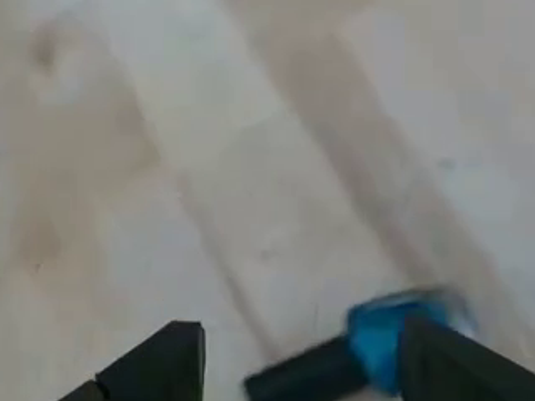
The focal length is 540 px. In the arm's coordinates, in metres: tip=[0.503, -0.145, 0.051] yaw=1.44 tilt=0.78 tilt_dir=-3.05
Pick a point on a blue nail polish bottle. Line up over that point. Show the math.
Blue nail polish bottle: at (382, 345)
Spot straight below the gripper: (319, 365)
Error right in the picture ~ 0.017 m
Error up in the picture ~ 0.004 m
Picture right, in the arm's axes = (cos(yaw), sin(yaw)) = (cos(1.44), sin(1.44)) = (0.130, 0.991)
Picture up, in the arm's axes = (-sin(yaw), cos(yaw)) = (-0.991, 0.130)
Move = error right * picture right + error up * picture up = 0.017 * (0.130, 0.991) + 0.004 * (-0.991, 0.130) = (-0.002, 0.017) m
Goal = tip + move = (0.503, -0.145) + (-0.002, 0.017) = (0.501, -0.128) m
Length of the move = sqrt((-0.002)**2 + 0.017**2) = 0.017 m
Lined up to begin with (within 0.02 m)? 0.017 < 0.02, so yes
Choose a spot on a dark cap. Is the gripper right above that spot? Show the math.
Dark cap: at (293, 388)
Spot straight below the gripper: (319, 365)
Error right in the picture ~ -0.007 m
Error up in the picture ~ -0.006 m
Picture right, in the arm's axes = (cos(yaw), sin(yaw)) = (cos(1.44), sin(1.44)) = (0.130, 0.991)
Picture up, in the arm's axes = (-sin(yaw), cos(yaw)) = (-0.991, 0.130)
Move = error right * picture right + error up * picture up = -0.007 * (0.130, 0.991) + (-0.006) * (-0.991, 0.130) = (0.005, -0.008) m
Goal = tip + move = (0.503, -0.145) + (0.005, -0.008) = (0.508, -0.153) m
Length of the move = sqrt(0.005**2 + (-0.008)**2) = 0.009 m
Lined up (within 0.02 m)? 0.009 < 0.02, so yes
